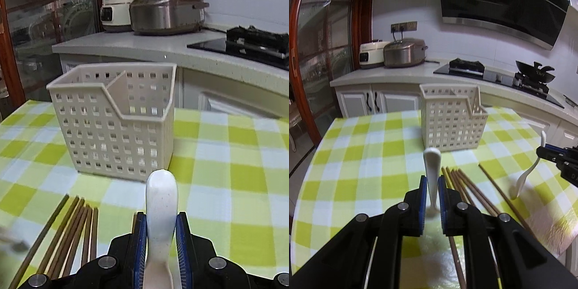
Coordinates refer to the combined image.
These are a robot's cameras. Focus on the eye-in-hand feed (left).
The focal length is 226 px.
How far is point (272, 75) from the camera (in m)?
0.42
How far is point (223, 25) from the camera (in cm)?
92.8
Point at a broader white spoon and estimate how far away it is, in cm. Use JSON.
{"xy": [160, 192], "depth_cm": 11.4}
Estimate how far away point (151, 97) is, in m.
0.31
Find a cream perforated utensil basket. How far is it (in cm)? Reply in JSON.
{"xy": [117, 121], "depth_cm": 25.6}
